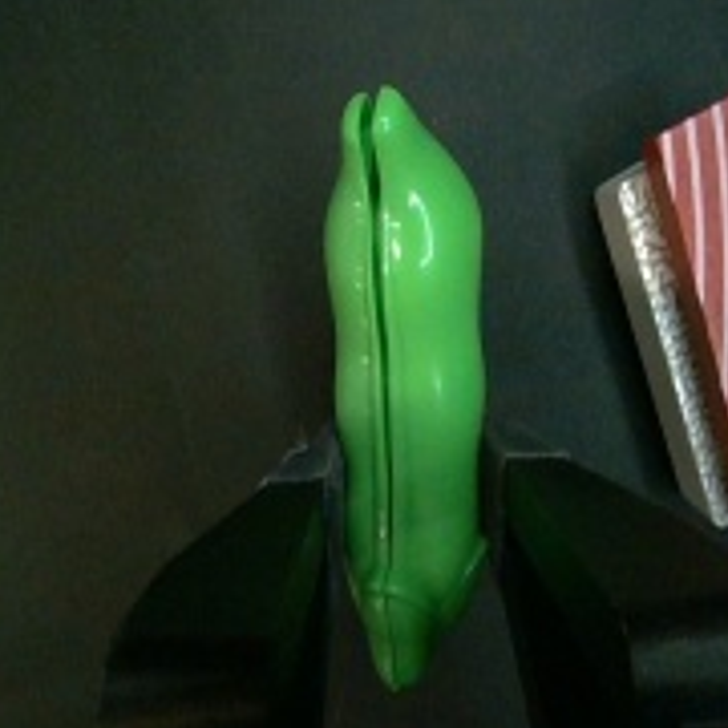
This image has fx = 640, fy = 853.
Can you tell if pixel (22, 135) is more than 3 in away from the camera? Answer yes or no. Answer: Yes
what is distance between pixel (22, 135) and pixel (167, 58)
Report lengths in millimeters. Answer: 43 mm
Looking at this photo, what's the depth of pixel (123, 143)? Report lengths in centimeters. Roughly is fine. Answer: 17 cm
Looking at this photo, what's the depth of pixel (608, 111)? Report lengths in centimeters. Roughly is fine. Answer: 16 cm
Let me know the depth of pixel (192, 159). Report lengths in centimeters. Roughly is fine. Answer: 17 cm
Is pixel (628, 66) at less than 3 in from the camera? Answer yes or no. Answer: No
